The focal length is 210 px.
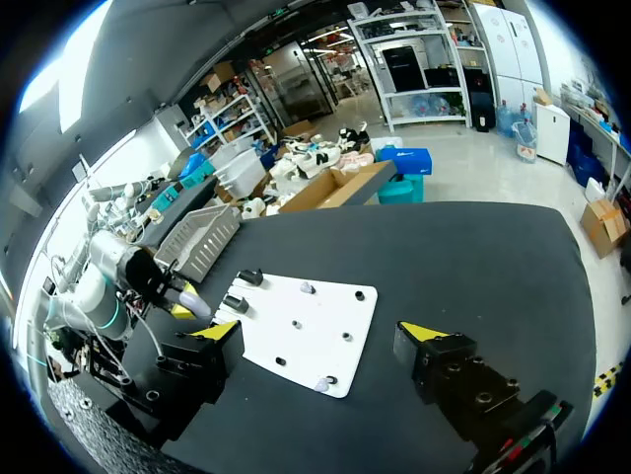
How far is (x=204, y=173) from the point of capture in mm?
1959

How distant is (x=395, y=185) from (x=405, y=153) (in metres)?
0.249

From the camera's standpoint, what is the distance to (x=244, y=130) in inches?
129.49

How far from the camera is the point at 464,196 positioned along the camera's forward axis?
1.274 m

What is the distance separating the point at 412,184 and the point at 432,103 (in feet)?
6.744

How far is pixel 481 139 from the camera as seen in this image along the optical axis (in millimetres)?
1651

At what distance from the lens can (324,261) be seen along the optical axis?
36.7cm

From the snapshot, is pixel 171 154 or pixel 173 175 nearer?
pixel 173 175

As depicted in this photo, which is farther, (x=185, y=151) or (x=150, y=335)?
(x=185, y=151)

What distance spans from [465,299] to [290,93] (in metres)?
4.858

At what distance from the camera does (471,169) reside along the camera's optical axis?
4.680 feet

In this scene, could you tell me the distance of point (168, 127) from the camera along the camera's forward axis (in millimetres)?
3299

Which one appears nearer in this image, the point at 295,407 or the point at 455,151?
the point at 295,407

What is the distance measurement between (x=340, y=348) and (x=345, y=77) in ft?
19.828

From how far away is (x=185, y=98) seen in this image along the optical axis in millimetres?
3190

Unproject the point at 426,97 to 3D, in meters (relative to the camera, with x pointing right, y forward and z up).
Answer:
(1.444, 1.996, 2.044)

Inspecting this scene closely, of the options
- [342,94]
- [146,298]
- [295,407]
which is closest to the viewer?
[295,407]

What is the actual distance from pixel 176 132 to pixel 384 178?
17.441ft

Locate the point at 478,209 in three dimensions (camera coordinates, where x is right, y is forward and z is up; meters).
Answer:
(0.290, 0.295, 0.070)

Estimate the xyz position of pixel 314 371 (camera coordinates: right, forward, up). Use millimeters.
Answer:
(-8, 235, -160)

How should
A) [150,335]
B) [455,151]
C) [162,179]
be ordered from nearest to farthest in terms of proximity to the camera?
[150,335]
[162,179]
[455,151]

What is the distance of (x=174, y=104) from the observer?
3234 mm

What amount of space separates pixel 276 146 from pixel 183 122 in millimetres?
2942
